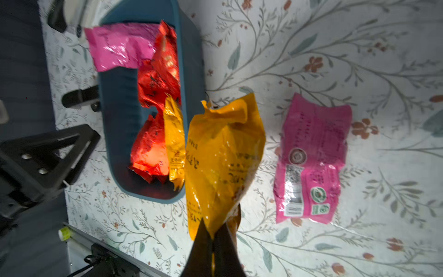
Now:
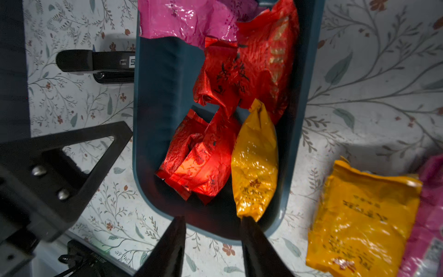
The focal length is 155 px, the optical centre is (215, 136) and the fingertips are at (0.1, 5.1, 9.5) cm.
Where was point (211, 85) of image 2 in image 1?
[144, 91]
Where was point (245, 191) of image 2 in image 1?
[171, 160]
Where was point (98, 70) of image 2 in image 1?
[87, 101]
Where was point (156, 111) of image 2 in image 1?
[122, 120]
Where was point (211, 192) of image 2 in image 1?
[163, 172]
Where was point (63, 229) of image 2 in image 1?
[44, 194]
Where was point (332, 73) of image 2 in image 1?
[231, 61]
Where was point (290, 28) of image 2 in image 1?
[169, 41]
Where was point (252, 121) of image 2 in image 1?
[167, 109]
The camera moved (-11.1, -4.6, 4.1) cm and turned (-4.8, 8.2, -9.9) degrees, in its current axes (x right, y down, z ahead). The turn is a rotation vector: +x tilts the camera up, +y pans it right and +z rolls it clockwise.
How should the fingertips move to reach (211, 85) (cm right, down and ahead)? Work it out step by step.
Same point in image 1: (144, 91)
Lens distortion: small
Corrected for the turn = (144, 91) rotated by (4.8, -8.2, 9.9) degrees = (124, 57)
Parallax in x = 124 − 211 = -87 px
Pixels from centre = 124 − 215 = -91 px
Depth = (focal length × move right − pixels from centre × move ahead) ÷ parallax = (155 × (-11.1) − (-91) × 4.1) ÷ (-87) = (-1720.5 − (-373.1)) ÷ (-87) = -1347.4 ÷ (-87) = 15.5 cm
Right of the camera ≈ -0.4 cm
Down from the camera ≈ -4.7 cm
Offset = (right, down, depth) − fingertips = (-0.4, -4.7, 15.5) − (0.1, 5.1, 9.5) = (-0.5, -9.8, 6.0) cm
Between the fingers? no
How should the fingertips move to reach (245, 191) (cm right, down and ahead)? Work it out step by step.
Same point in image 1: (171, 160)
Lens distortion: small
Corrected for the turn = (171, 160) rotated by (4.8, -8.2, 9.9) degrees = (144, 138)
Parallax in x = 144 − 245 = -101 px
Pixels from centre = 144 − 215 = -71 px
Depth = (focal length × move right − pixels from centre × move ahead) ÷ parallax = (155 × (-11.1) − (-71) × 4.1) ÷ (-101) = (-1720.5 − (-291.1)) ÷ (-101) = -1429.4 ÷ (-101) = 14.2 cm
Right of the camera ≈ 2.8 cm
Down from the camera ≈ 4.7 cm
Offset = (right, down, depth) − fingertips = (2.8, 4.7, 14.2) − (0.1, 5.1, 9.5) = (2.7, -0.4, 4.7) cm
Between the fingers? no
